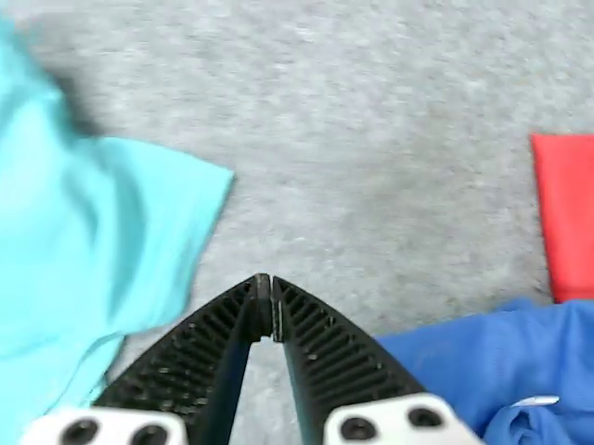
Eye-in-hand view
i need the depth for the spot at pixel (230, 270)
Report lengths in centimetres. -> 26.8 centimetres
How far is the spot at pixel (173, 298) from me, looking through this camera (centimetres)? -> 26.1 centimetres
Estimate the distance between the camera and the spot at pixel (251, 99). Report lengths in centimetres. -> 28.9 centimetres
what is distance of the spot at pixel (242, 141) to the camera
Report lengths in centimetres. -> 28.3 centimetres
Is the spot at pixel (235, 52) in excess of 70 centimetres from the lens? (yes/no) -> no
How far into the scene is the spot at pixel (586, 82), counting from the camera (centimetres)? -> 30.1 centimetres
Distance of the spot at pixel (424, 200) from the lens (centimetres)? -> 28.0 centimetres
